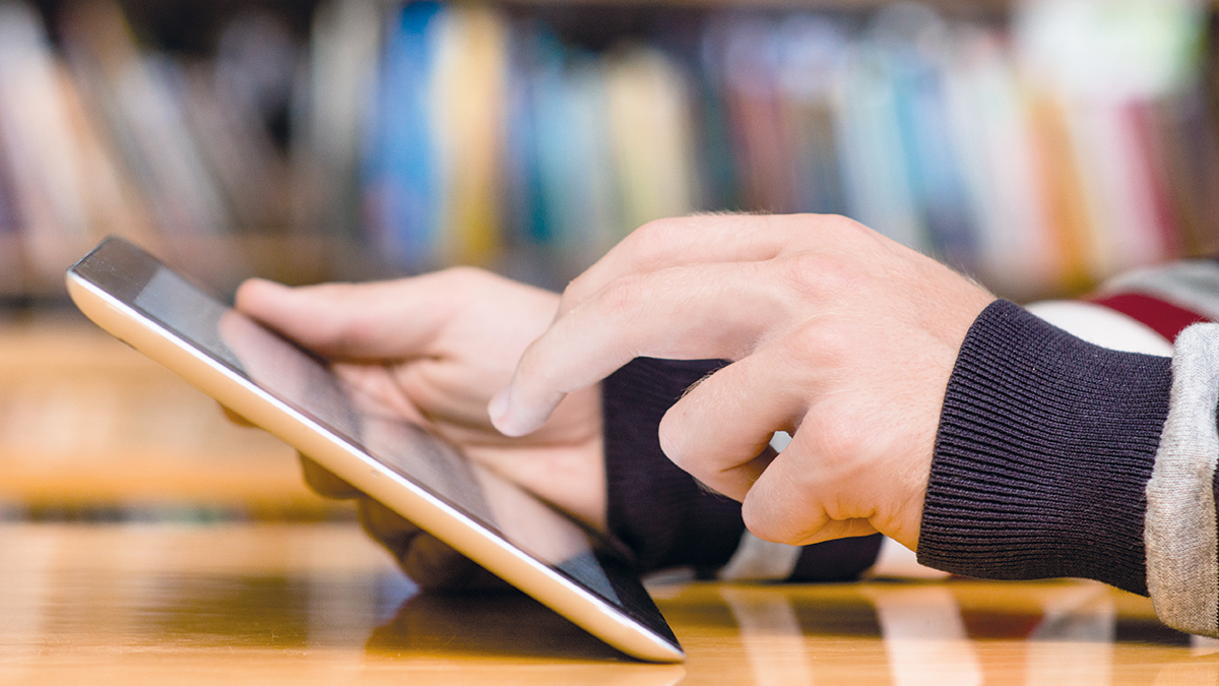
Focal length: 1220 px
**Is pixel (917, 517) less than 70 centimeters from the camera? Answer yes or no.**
yes

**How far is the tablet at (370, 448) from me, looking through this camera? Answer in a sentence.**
From where the picture was taken, the tablet at (370, 448) is about 38.1 centimeters away.

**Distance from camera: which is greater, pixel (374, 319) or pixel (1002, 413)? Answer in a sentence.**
Looking at pixel (374, 319) and pixel (1002, 413), the one further back is pixel (374, 319).

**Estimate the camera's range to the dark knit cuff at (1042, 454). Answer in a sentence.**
Seen from the camera, the dark knit cuff at (1042, 454) lies at a depth of 41.2 centimeters.

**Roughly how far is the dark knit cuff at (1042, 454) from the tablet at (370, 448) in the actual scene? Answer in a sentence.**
In the real scene, the dark knit cuff at (1042, 454) and the tablet at (370, 448) are separated by 22.3 centimeters, point to point.

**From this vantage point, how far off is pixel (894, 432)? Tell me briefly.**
Measured from the camera, pixel (894, 432) is 40.7 centimeters away.

